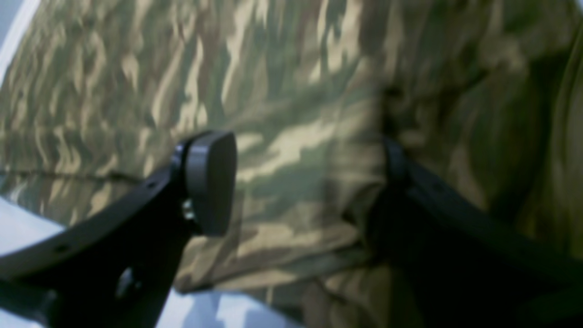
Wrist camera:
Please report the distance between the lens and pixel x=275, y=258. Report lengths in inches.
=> Roughly 6.4 inches from the viewpoint.
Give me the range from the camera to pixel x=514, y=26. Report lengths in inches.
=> The depth is 5.6 inches.
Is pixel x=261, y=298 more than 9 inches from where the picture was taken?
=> no
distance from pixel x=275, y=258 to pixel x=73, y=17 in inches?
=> Around 15.6 inches, point to point.
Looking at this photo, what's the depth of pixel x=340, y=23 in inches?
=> Pixel x=340, y=23 sits about 7.1 inches away.
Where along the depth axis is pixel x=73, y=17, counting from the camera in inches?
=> The camera is 12.3 inches from pixel x=73, y=17.
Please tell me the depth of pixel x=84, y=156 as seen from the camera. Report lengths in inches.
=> That's 9.9 inches.
